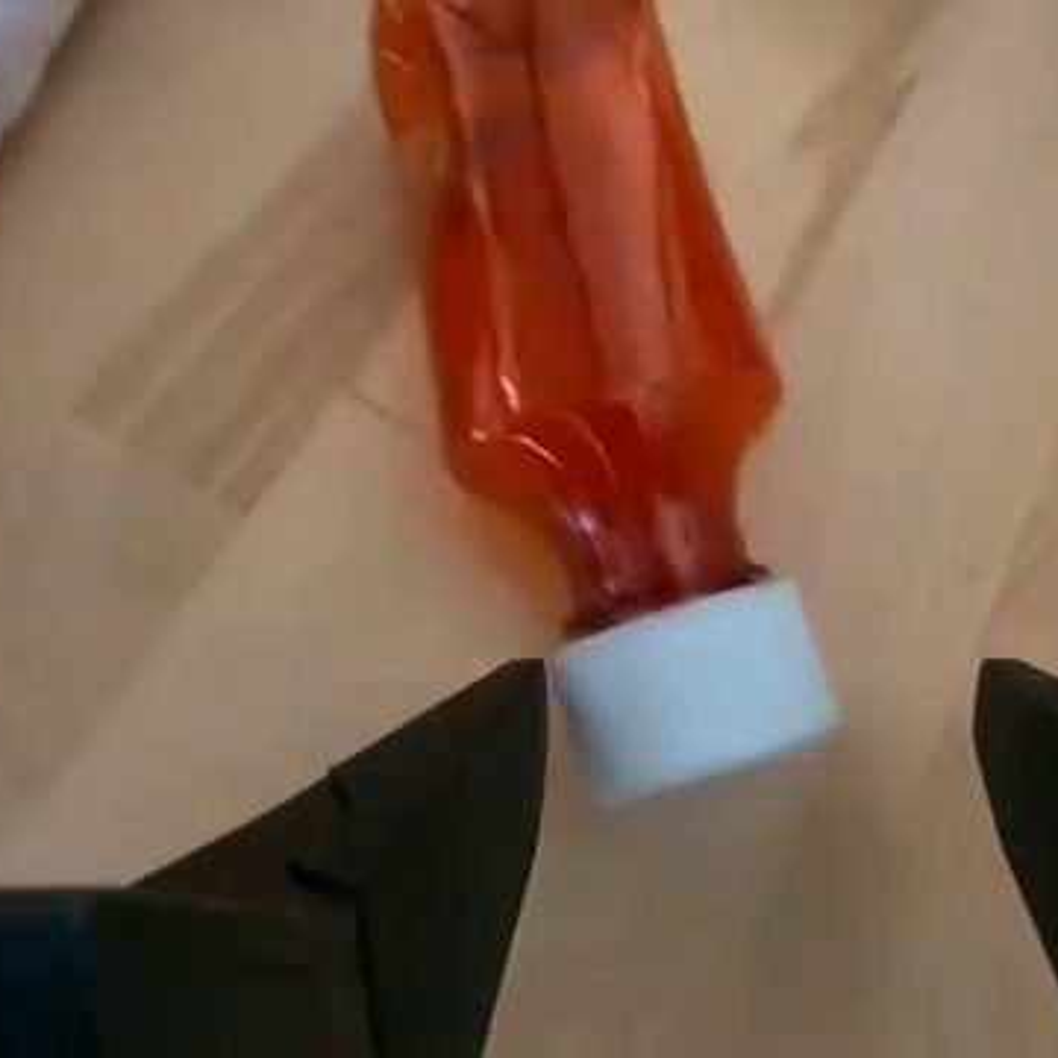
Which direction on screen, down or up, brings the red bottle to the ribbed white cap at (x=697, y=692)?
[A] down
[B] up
A
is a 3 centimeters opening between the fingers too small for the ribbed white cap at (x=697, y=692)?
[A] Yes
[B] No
B
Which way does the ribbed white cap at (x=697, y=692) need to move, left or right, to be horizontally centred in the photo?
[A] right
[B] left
B
